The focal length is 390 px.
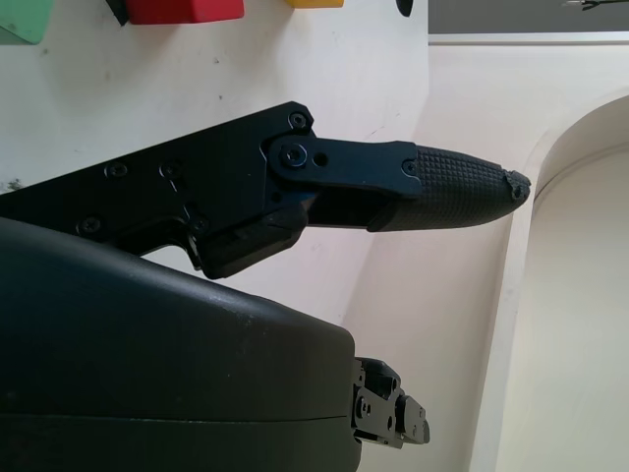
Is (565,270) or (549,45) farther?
(549,45)

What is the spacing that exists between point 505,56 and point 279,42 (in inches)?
33.93

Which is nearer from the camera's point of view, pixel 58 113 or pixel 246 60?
pixel 58 113

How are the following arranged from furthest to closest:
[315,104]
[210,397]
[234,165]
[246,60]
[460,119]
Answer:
[460,119]
[315,104]
[246,60]
[234,165]
[210,397]

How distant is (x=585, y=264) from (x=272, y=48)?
0.690 meters

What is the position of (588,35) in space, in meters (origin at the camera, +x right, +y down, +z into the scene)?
(0.652, -0.494, 0.941)

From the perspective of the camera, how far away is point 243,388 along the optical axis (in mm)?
68

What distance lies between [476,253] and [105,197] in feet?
2.490

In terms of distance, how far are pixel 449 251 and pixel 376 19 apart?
437 mm

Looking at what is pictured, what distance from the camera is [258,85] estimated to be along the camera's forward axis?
0.336m

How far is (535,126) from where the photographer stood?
2.838ft

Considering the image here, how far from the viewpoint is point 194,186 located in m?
0.081

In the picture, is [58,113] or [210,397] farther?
[58,113]

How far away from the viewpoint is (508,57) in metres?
0.979

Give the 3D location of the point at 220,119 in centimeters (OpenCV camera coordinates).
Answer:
(-8.0, -9.1, 30.1)

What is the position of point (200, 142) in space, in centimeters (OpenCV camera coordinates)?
(-2.7, -2.1, 8.4)

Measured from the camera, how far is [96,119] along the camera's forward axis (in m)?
0.210

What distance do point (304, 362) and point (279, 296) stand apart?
0.381 metres

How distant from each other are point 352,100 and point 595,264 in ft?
1.815

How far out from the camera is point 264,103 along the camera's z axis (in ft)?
1.147

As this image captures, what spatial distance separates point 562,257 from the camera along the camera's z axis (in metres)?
0.735

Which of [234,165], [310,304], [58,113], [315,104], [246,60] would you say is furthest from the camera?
[310,304]

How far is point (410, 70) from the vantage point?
2.547ft
